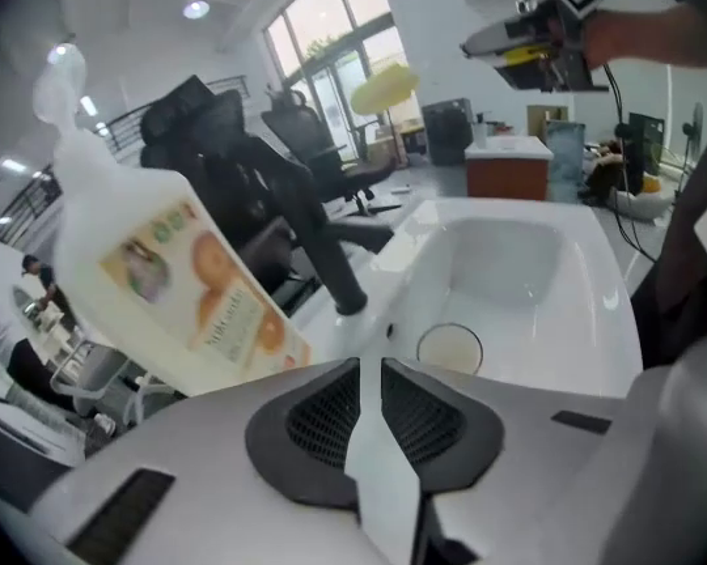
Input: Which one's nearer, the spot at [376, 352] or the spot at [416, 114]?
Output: The spot at [376, 352]
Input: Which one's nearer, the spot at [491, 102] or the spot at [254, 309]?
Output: The spot at [254, 309]
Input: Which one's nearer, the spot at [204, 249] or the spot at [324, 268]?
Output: The spot at [204, 249]
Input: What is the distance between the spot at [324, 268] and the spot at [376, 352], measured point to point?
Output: 0.120 m
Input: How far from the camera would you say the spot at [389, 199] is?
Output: 1.905 m
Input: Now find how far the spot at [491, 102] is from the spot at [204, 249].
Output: 3.665 m
